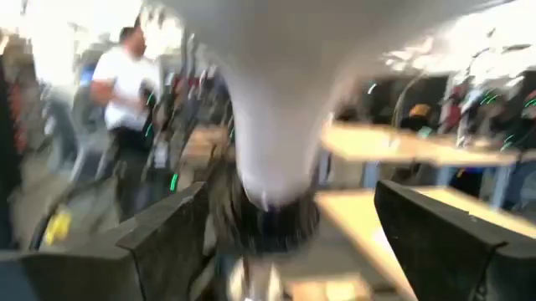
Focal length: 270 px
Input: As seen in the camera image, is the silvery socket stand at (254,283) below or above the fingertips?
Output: below
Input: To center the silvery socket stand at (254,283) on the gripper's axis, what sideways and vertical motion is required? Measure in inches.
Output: left by 0.8in, down by 3.8in
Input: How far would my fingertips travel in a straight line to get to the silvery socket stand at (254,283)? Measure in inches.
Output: 4.3in
